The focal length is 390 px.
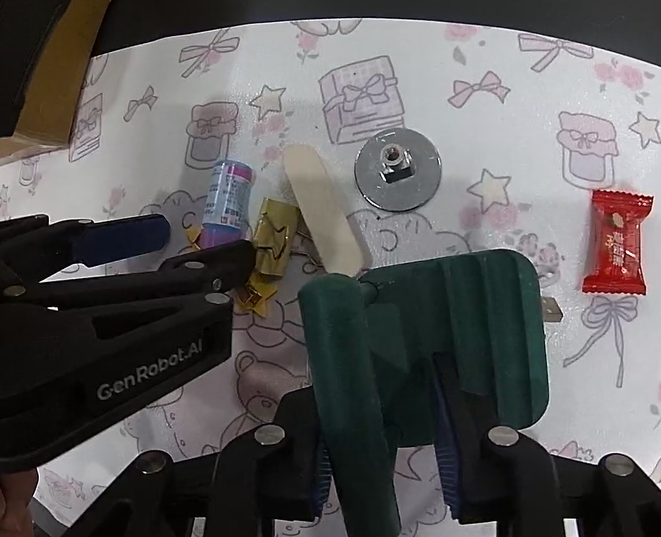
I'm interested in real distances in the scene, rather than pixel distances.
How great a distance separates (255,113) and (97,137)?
0.12 meters

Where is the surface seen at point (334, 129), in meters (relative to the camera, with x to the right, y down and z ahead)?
(0.001, -0.064, 0.173)

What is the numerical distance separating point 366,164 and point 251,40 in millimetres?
101

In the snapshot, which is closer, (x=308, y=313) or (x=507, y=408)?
(x=308, y=313)

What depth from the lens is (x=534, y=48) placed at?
0.484ft

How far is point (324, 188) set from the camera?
0.17m

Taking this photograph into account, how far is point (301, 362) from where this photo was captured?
0.18m

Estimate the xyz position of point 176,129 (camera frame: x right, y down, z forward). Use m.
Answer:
(-0.088, -0.076, 0.196)

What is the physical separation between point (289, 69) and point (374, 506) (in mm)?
188

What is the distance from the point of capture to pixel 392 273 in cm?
13.2

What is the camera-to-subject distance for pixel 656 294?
134 millimetres

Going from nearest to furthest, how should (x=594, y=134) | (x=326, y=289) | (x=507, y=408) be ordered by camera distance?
(x=326, y=289)
(x=507, y=408)
(x=594, y=134)

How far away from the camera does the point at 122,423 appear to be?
21.0cm

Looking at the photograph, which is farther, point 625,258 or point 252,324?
point 252,324

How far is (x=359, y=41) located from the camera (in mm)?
170

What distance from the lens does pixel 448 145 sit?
0.16m

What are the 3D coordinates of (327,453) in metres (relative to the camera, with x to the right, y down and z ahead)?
(-0.002, 0.043, 0.083)

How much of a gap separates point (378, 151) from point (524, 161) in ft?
0.21

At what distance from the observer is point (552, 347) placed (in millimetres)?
149

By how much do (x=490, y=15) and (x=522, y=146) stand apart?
0.241ft

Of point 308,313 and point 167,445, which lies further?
point 167,445

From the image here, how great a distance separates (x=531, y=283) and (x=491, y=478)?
0.07 metres

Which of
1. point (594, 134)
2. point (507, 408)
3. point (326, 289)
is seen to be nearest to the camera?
point (326, 289)
